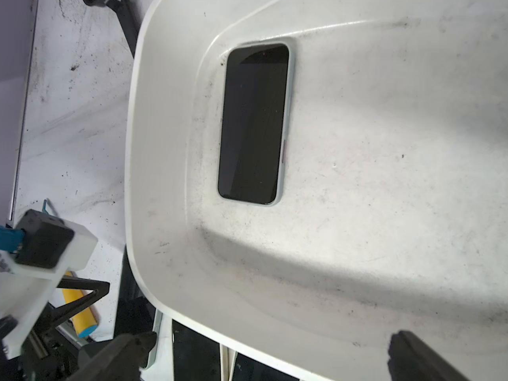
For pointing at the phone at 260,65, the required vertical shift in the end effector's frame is up.
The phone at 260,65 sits 0.247 m from the gripper's fingertips.
